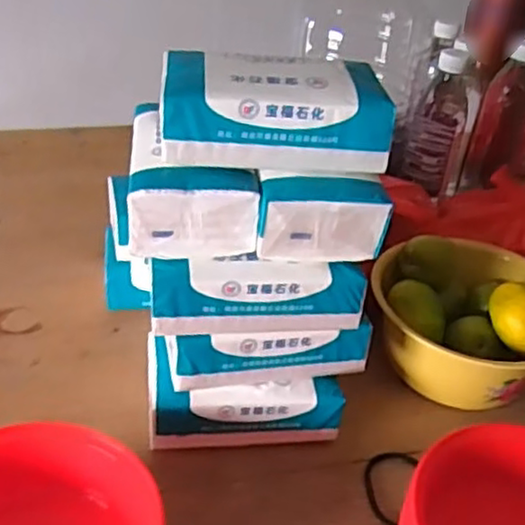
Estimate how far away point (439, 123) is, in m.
0.78
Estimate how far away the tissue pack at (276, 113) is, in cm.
49.6
